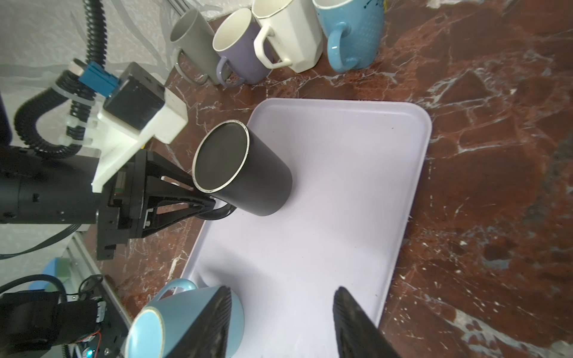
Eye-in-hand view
Judging sizes from this photo as if everything were the same distance away, would you underestimate or overestimate the size of the light blue mug at (164, 319) relative to the purple mug at (235, 52)?
Answer: overestimate
Reading the objects left to right like words in a sentence, does the white mug at (287, 19) come after or before the light blue mug at (164, 319)?
Answer: after
Taking image rows numbered from the bottom, is the row of the light blue mug at (164, 319) minus the row of the black mug at (239, 172) positive or negative?
Answer: negative
By the rule that equal-sized things look smaller with distance, which of two equal-sized objects at these positions would seem smallest, the light blue mug at (164, 319) or the purple mug at (235, 52)?
Answer: the purple mug
Suppose a half-photo thumbnail must exclude the light blue mug at (164, 319). Which half, right or left, should it show?
Answer: right
